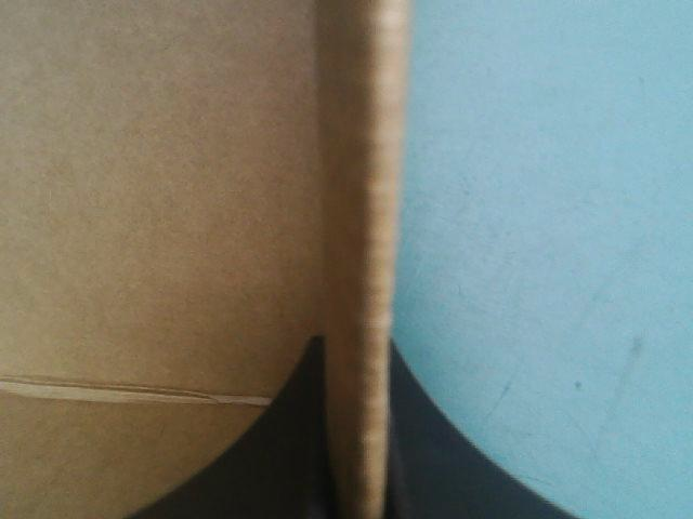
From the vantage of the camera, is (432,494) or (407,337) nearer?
(432,494)

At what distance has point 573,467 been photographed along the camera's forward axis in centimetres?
28.3

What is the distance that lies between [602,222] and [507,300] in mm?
67

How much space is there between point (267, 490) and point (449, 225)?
0.248 metres

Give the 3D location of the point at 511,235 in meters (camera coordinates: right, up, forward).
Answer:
(0.092, 0.000, 0.297)

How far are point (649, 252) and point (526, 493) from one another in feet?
0.873

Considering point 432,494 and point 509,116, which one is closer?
point 432,494

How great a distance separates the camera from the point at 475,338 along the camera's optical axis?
29.4 cm

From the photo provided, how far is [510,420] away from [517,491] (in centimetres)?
24.2

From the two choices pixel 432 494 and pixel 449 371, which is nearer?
pixel 432 494

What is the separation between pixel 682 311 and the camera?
0.940ft

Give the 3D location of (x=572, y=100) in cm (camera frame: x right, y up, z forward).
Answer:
(12.7, 7.5, 30.1)

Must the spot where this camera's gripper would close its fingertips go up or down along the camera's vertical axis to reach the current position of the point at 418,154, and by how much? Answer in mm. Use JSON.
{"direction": "up", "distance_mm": 78}

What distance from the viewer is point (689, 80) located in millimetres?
297

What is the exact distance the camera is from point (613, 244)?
0.292 metres

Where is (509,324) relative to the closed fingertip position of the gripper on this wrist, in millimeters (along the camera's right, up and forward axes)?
(88, -17, 171)

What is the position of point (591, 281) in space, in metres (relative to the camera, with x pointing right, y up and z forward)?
(0.133, -0.026, 0.291)

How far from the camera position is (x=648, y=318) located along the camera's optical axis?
0.287 m

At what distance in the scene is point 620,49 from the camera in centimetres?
30.1

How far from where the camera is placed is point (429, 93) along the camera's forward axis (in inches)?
12.11

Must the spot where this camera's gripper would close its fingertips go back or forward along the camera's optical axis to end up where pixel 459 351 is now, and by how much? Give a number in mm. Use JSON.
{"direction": "forward", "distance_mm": 172}

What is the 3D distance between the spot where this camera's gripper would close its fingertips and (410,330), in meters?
0.179

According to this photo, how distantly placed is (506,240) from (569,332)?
59 millimetres

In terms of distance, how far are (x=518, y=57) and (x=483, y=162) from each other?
0.063m

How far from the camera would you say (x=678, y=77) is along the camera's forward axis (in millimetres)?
297
